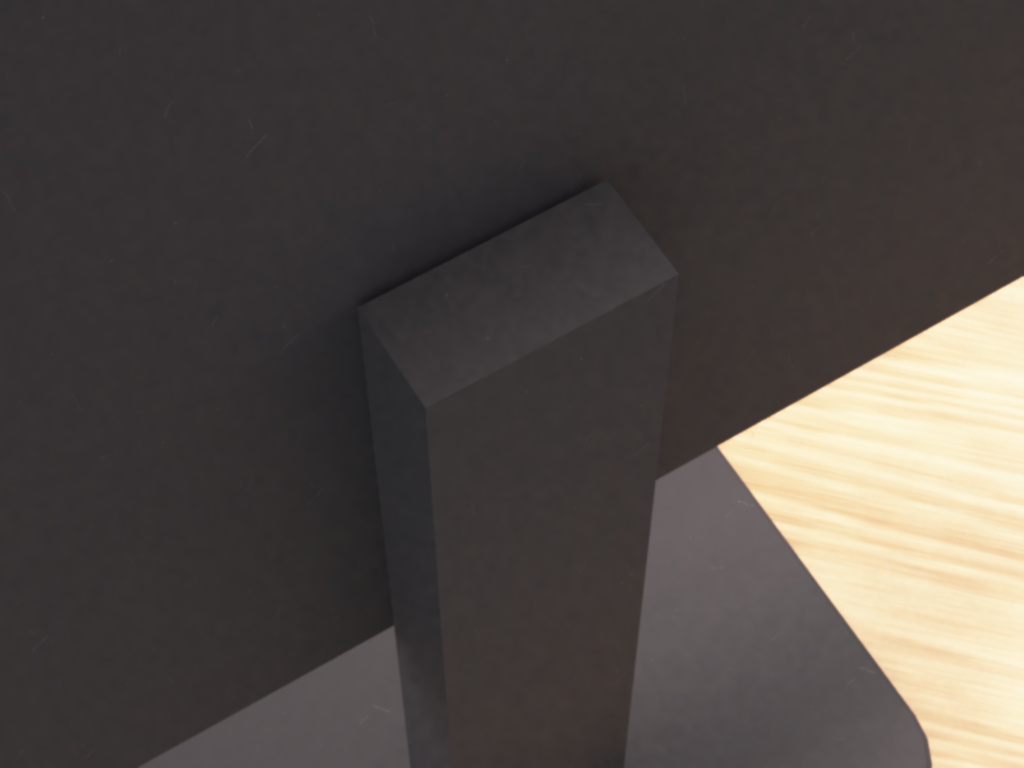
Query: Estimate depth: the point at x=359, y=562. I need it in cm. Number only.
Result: 53
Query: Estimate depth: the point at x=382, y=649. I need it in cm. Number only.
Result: 70
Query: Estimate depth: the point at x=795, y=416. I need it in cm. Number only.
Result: 75
